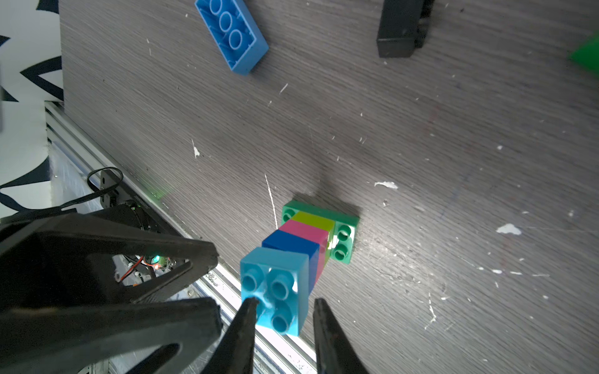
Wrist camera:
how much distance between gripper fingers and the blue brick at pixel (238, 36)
About 0.186 metres
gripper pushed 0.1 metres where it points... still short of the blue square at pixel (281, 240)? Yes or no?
No
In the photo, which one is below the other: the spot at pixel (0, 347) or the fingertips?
The spot at pixel (0, 347)
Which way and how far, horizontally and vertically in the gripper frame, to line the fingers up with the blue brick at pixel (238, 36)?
Left: 0.043 metres, then up: 0.115 metres
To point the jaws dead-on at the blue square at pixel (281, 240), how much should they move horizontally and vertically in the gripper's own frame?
Left: 0.005 metres, then up: 0.002 metres
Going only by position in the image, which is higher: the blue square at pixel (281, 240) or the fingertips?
The blue square at pixel (281, 240)
